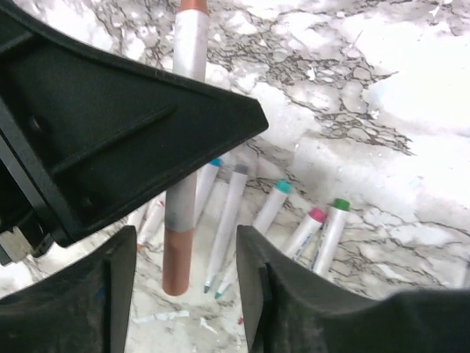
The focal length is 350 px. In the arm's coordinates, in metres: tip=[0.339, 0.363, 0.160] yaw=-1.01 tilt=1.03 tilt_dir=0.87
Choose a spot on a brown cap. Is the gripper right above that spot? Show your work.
Brown cap: pixel (192, 0)
Going straight down, the gripper lands at: (186, 231)
Offset right in the image ≈ 0.017 m
Offset up in the image ≈ 0.085 m
Image right, in the arm's axes = (cos(yaw), sin(yaw)) = (cos(-1.01), sin(-1.01)) = (0.532, -0.847)
Image up, in the arm's axes = (-sin(yaw), cos(yaw)) = (0.847, 0.532)
Move = offset right * image right + offset up * image up = 0.017 * (0.532, -0.847) + 0.085 * (0.847, 0.532) = (0.081, 0.031) m
New position = tip + move = (0.339, 0.363) + (0.081, 0.031) = (0.420, 0.394) m
Distance to move = sqrt(0.081^2 + 0.031^2) = 0.087 m
Lined up (within 0.02 m)? 0.087 >= 0.02, so no
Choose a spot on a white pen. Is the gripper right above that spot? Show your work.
White pen: pixel (239, 178)
Going straight down, the gripper lands at: (186, 231)
Offset right in the image ≈ -0.022 m (measured parallel to the ground, though from here the point appears right of the landing spot)
Offset up in the image ≈ 0.036 m
Image right, in the arm's axes = (cos(yaw), sin(yaw)) = (cos(-1.01), sin(-1.01)) = (0.532, -0.847)
Image up, in the arm's axes = (-sin(yaw), cos(yaw)) = (0.847, 0.532)
Move = offset right * image right + offset up * image up = -0.022 * (0.532, -0.847) + 0.036 * (0.847, 0.532) = (0.019, 0.038) m
New position = tip + move = (0.339, 0.363) + (0.019, 0.038) = (0.358, 0.401) m
Distance to move = sqrt(0.019^2 + 0.038^2) = 0.042 m
Lined up (within 0.02 m)? 0.042 >= 0.02, so no
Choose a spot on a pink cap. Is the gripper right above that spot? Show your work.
Pink cap: pixel (317, 214)
Going straight down, the gripper lands at: (186, 231)
Offset right in the image ≈ 0.037 m
Offset up in the image ≈ 0.006 m
Image right, in the arm's axes = (cos(yaw), sin(yaw)) = (cos(-1.01), sin(-1.01)) = (0.532, -0.847)
Image up, in the arm's axes = (-sin(yaw), cos(yaw)) = (0.847, 0.532)
Move = offset right * image right + offset up * image up = 0.037 * (0.532, -0.847) + 0.006 * (0.847, 0.532) = (0.025, -0.028) m
New position = tip + move = (0.339, 0.363) + (0.025, -0.028) = (0.364, 0.335) m
Distance to move = sqrt(0.025^2 + (-0.028)^2) = 0.038 m
Lined up (within 0.02 m)? 0.038 >= 0.02, so no
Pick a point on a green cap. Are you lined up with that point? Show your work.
Green cap: pixel (340, 204)
Going straight down, the gripper lands at: (186, 231)
Offset right in the image ≈ 0.053 m
Offset up in the image ≈ 0.014 m
Image right, in the arm's axes = (cos(yaw), sin(yaw)) = (cos(-1.01), sin(-1.01)) = (0.532, -0.847)
Image up, in the arm's axes = (-sin(yaw), cos(yaw)) = (0.847, 0.532)
Move = offset right * image right + offset up * image up = 0.053 * (0.532, -0.847) + 0.014 * (0.847, 0.532) = (0.040, -0.037) m
New position = tip + move = (0.339, 0.363) + (0.040, -0.037) = (0.379, 0.326) m
Distance to move = sqrt(0.040^2 + (-0.037)^2) = 0.054 m
Lined up (within 0.02 m)? 0.054 >= 0.02, so no
